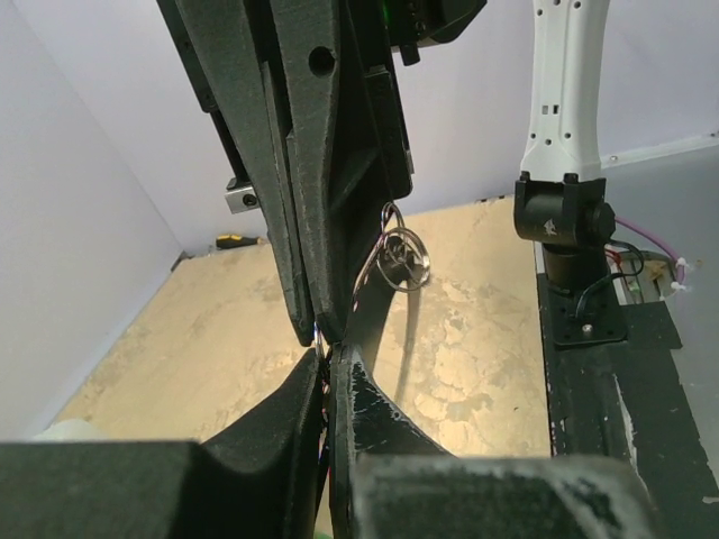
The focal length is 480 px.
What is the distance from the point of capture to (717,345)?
433 millimetres

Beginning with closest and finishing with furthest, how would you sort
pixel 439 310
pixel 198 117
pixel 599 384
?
pixel 599 384 < pixel 439 310 < pixel 198 117

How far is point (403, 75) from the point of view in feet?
2.418

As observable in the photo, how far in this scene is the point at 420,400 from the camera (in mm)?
513

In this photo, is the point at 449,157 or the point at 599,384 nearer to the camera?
the point at 599,384

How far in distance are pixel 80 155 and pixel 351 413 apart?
0.958 m

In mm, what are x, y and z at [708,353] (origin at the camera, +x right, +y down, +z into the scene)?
(316, 76, 430)

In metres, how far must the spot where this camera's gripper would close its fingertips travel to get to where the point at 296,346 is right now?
0.524

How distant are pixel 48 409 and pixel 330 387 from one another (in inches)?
32.30

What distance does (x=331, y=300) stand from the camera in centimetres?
13.1

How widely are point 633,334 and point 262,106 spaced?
0.463 metres

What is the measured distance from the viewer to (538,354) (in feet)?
1.662

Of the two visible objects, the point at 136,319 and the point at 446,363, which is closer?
the point at 446,363

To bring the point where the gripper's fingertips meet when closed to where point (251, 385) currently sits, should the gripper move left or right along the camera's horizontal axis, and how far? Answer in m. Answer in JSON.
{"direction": "left", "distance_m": 0.134}

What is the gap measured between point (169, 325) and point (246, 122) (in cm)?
76.0

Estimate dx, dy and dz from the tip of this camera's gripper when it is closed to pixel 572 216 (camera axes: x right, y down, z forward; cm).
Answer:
(20.6, -7.5, 29.9)

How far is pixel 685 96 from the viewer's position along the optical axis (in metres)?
0.669

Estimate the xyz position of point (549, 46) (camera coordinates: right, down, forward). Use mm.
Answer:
(170, -199, 429)

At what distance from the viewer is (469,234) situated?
28.61 inches

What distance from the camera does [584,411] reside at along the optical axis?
433mm

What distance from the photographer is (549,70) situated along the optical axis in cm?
43.5

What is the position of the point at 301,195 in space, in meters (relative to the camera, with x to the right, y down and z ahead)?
(-0.016, -0.021, 0.136)

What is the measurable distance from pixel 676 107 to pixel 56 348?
40.10 inches

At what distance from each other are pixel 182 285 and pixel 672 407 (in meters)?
0.809

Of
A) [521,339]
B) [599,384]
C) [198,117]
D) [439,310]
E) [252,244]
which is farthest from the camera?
[252,244]

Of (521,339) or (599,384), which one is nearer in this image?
(599,384)

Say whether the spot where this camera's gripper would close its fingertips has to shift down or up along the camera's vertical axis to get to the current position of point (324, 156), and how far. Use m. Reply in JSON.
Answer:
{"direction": "up", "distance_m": 0.058}
